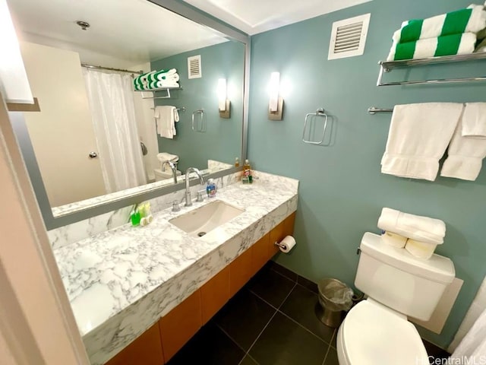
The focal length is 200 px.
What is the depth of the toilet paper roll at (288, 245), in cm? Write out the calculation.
Edges: (280, 250), (294, 237)
Real span ≈ 15.7 cm
Span in the image = sqrt((294 - 280)^2 + (250 - 237)^2) = 19 px
Distance from the camera = focal length * real span / span in the image = 200 * 15.7 / 19 = 165.3 cm
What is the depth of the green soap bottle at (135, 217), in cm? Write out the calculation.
Edges: (135, 205), (135, 226)
Real span ≈ 12.5 cm
Span in the image = 226 - 205 = 21 px
Distance from the camera = focal length * real span / span in the image = 200 * 12.5 / 21 = 119.0 cm
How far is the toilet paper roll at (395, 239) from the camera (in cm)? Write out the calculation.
Edges: (381, 235), (405, 244)
Real span ≈ 16.2 cm
Span in the image = sqrt((405 - 381)^2 + (244 - 235)^2) = 26 px
Distance from the camera = focal length * real span / span in the image = 200 * 16.2 / 26 = 124.6 cm
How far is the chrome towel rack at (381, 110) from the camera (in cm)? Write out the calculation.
Edges: (367, 110), (393, 110)
Real span ≈ 16.2 cm
Span in the image = 393 - 367 = 26 px
Distance from the camera = focal length * real span / span in the image = 200 * 16.2 / 26 = 124.6 cm
